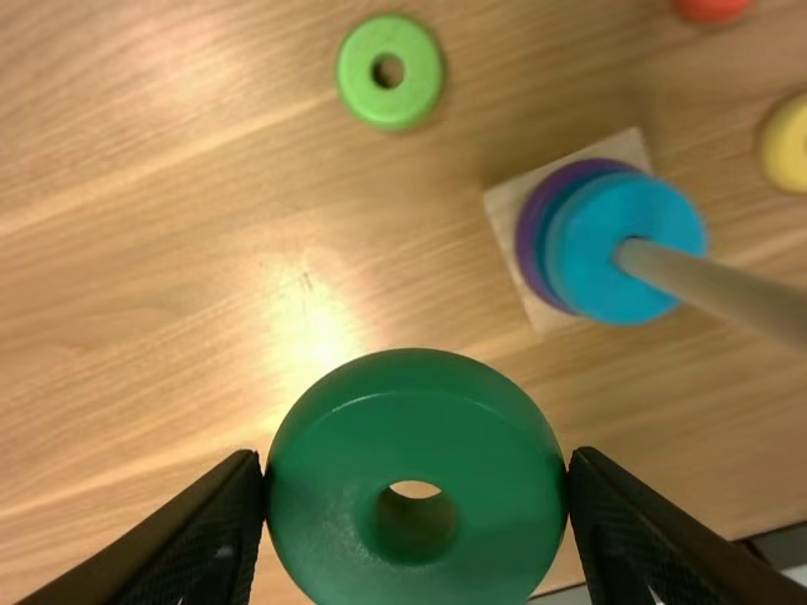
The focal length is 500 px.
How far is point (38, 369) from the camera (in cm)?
29.8
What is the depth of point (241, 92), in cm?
25.7
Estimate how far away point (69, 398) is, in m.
0.30
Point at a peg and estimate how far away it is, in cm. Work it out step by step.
Location: (719, 290)
Endpoints: (707, 312), (724, 264)
Size in the image = sqrt((724 - 707)**2 + (312 - 264)**2) = 51 px
True size ~ 1.4 cm
Distance = focal length * true size / size in the image = 500 * 1.4 / 51 = 13.7 cm
